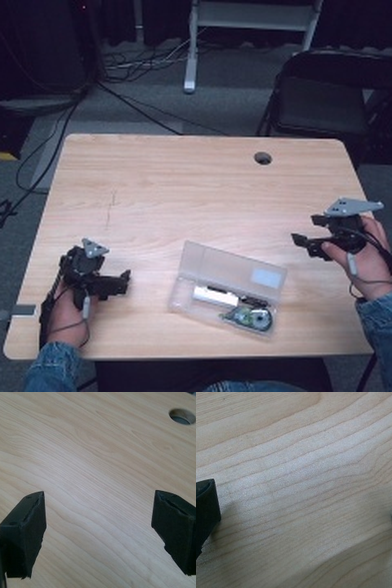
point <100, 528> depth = 20.1 centimeters
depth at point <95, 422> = 30.0 centimeters
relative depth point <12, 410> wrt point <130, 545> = 10.0 centimeters
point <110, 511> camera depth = 21.4 centimeters
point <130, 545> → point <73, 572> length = 6.6 centimeters
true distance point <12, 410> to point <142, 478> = 24.5 centimeters
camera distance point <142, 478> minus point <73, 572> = 7.4 centimeters
